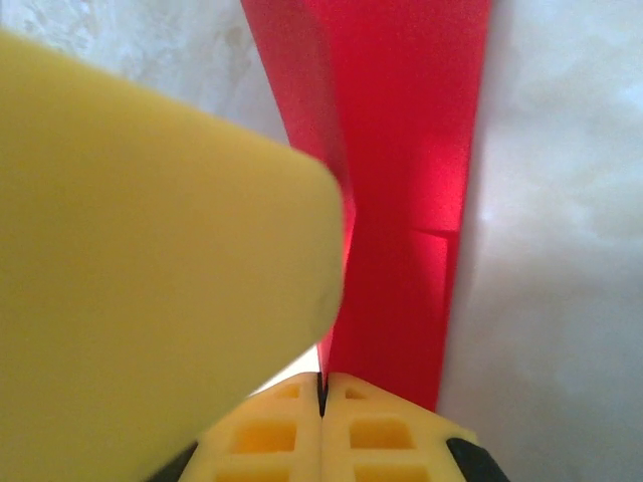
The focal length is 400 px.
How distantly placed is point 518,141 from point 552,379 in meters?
0.045

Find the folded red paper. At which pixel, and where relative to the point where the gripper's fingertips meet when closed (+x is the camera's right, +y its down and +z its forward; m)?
(402, 151), offset (0.018, -0.057, -0.004)

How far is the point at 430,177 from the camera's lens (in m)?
0.086

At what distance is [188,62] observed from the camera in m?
0.158

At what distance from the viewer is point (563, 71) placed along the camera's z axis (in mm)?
70

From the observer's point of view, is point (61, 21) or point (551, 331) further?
point (61, 21)

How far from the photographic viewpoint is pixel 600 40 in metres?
0.066

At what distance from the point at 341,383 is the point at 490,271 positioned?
0.039 meters

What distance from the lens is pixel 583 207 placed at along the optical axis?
0.224ft

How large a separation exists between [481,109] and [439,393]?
0.200 ft

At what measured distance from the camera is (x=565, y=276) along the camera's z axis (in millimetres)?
70

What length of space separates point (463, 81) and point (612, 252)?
0.139ft

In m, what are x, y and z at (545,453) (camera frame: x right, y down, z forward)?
(0.041, 0.039, 0.073)

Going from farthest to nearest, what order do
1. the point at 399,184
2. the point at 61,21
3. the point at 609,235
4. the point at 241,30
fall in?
the point at 61,21 > the point at 241,30 > the point at 399,184 > the point at 609,235

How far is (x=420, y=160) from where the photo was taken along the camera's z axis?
8.7 centimetres

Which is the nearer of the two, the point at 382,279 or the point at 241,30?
the point at 382,279

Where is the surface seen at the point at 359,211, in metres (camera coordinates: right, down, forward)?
(0.009, -0.008, 0.098)

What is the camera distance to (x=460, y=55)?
0.081m
